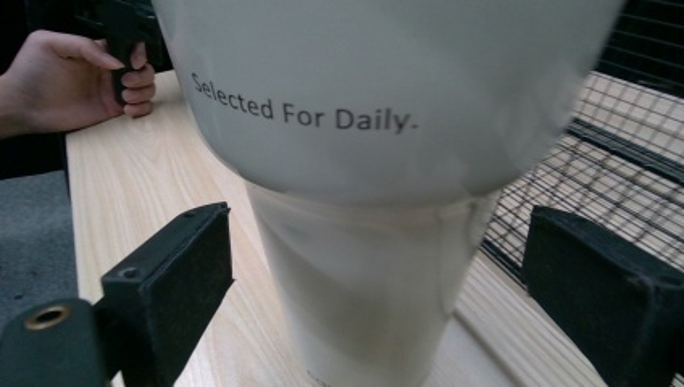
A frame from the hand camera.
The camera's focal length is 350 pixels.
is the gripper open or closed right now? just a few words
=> it's open
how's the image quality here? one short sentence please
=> it's a bit soft and grainy, but the main things are still easy to make out.
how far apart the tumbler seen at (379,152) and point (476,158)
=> About 1.9 centimetres.
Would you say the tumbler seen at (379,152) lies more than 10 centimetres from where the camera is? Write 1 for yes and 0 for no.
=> 0
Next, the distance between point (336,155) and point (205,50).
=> About 2.9 centimetres.
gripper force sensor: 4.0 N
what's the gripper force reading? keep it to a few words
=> 4.0 N
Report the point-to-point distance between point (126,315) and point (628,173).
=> About 37.3 centimetres.
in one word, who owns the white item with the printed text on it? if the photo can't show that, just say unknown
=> unknown
